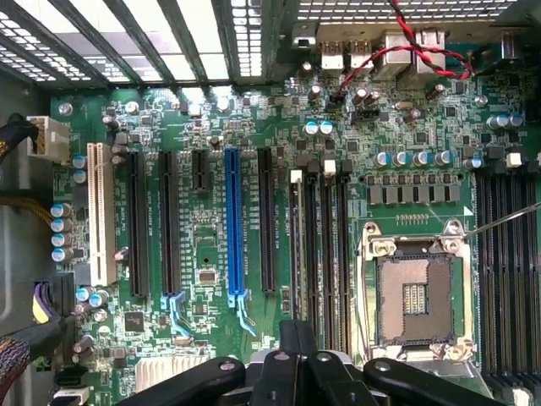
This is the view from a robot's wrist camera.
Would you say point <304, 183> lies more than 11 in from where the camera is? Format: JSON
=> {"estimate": false}
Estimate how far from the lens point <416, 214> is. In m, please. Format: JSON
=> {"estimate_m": 0.219}
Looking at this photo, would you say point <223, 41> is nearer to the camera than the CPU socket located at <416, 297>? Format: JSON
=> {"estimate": true}
